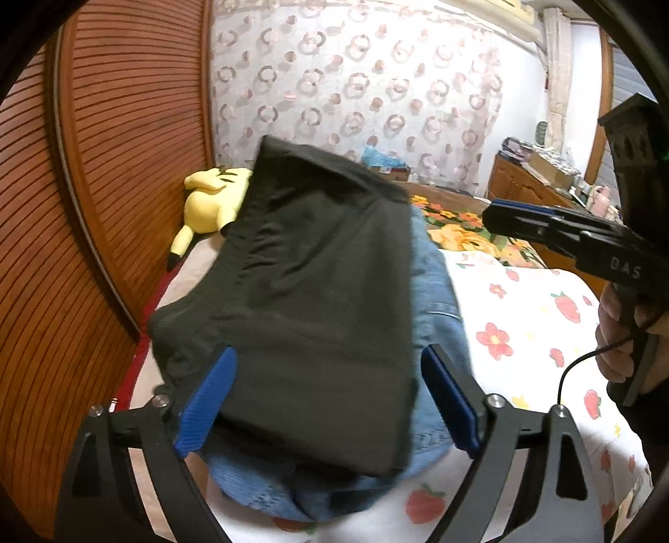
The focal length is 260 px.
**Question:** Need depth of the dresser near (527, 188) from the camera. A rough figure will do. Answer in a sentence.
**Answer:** The camera is separated from the dresser near (527, 188) by 4 ft.

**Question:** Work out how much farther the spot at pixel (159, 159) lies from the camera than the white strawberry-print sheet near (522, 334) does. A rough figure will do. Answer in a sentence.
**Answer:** Compared with the white strawberry-print sheet near (522, 334), the spot at pixel (159, 159) is farther from the lens by 1 ft.

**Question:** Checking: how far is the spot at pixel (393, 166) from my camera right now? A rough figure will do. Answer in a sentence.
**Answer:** From the lens, the spot at pixel (393, 166) is about 6 ft away.

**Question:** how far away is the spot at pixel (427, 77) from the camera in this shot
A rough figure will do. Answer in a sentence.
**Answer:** Along the camera's viewing axis, the spot at pixel (427, 77) is 4 ft out.

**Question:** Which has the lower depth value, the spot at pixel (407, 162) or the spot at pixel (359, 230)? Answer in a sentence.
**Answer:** Measured from the camera, the closer of the spot at pixel (407, 162) and the spot at pixel (359, 230) is the spot at pixel (359, 230).

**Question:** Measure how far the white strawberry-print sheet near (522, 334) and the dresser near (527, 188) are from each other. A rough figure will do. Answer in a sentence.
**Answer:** The segment joining the white strawberry-print sheet near (522, 334) and the dresser near (527, 188) has a length of 6 ft.

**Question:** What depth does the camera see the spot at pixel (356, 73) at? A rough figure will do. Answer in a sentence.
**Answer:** The image puts the spot at pixel (356, 73) at a depth of 4 ft.

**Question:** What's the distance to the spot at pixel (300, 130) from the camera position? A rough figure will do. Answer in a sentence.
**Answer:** From where the picture was taken, the spot at pixel (300, 130) is about 5 ft away.

